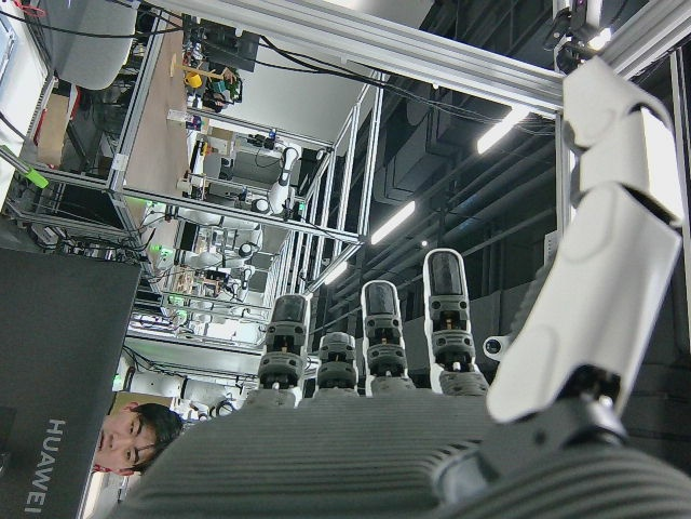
Q: Estimate the camera's range to point (482, 465).
Options: 1.8in | 3.9in
A: 3.9in
Q: Give an estimate of the distance between point (482, 465) and point (612, 185).
Options: 2.6in | 5.4in
A: 2.6in
Q: Using depth, how far is point (626, 132) from point (64, 44)?
Options: 58.3in | 16.1in | 24.7in | 38.0in
A: 58.3in
Q: What's the distance to point (544, 394) from the camera position?
Options: 11.2in | 6.6in | 2.3in | 3.9in
A: 3.9in
Q: Checking: how far is point (626, 132) from my camera right now?
Options: 2.5in | 4.5in
A: 4.5in
Q: Identify the one closer to the camera: point (121, 136) or point (457, 360).
Options: point (121, 136) | point (457, 360)
A: point (457, 360)
Q: Is point (612, 185) nearer to the point the photo was taken from than point (64, 44)?
Options: Yes | No
A: Yes
